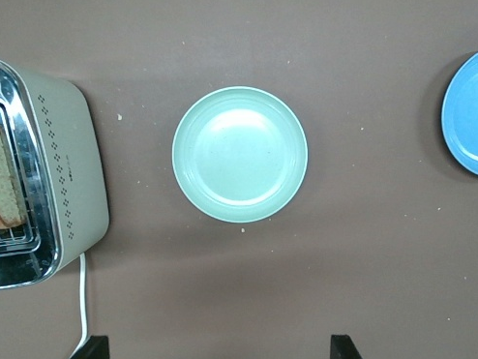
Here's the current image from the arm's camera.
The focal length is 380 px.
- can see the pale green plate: yes
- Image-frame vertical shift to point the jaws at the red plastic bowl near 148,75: red plastic bowl not visible
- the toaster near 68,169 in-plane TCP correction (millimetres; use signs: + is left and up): +203, +75
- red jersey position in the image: not in view
